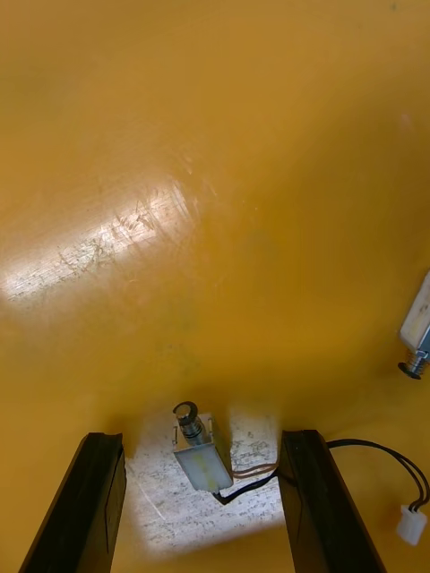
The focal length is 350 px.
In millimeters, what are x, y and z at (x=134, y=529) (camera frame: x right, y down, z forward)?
(-23, 82, 114)

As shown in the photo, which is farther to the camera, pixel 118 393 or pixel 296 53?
pixel 118 393

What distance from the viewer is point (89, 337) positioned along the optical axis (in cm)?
10.0

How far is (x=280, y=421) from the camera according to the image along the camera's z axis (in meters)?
0.100

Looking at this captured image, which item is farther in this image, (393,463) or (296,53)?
(393,463)

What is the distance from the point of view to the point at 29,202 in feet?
0.305

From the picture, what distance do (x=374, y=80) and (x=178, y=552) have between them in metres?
0.148

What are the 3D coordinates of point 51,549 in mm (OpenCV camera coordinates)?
(-29, 52, 66)

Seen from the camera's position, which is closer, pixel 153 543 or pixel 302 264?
pixel 302 264

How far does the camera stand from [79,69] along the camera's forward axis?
85 mm

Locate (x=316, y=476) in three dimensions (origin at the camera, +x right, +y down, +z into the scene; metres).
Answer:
(0.026, 0.046, 0.081)

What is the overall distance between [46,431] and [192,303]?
0.206 ft

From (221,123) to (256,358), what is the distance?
6.2cm

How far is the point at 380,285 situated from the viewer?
0.090 meters

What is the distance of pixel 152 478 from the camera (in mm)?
108

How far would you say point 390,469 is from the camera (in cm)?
10.1

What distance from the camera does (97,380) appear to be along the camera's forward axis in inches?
4.04

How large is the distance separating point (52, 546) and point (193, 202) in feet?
0.258

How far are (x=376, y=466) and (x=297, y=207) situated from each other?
0.078 m

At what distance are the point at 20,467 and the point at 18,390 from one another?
2.8 cm

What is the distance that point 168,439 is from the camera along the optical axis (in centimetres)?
10.5
